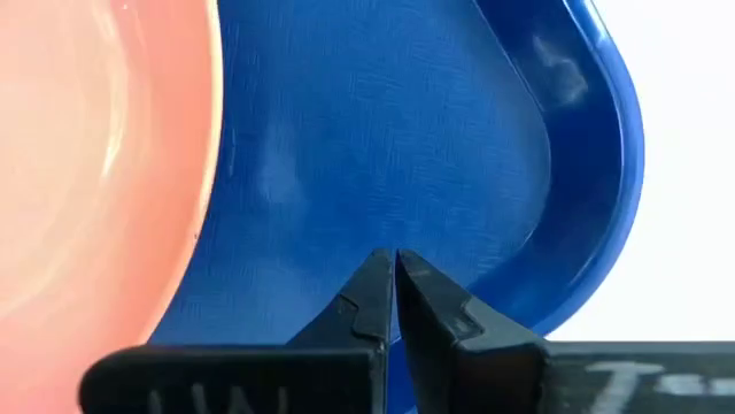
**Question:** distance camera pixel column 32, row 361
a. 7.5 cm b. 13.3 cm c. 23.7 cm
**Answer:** b

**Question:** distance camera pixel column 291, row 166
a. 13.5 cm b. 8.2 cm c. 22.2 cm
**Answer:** a

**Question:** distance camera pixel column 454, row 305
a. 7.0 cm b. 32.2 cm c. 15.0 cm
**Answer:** a

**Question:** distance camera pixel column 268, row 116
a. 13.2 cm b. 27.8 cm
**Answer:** a

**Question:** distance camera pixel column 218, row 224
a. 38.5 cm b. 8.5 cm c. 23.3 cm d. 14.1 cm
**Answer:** d

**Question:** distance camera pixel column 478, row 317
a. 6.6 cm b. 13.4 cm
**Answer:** a

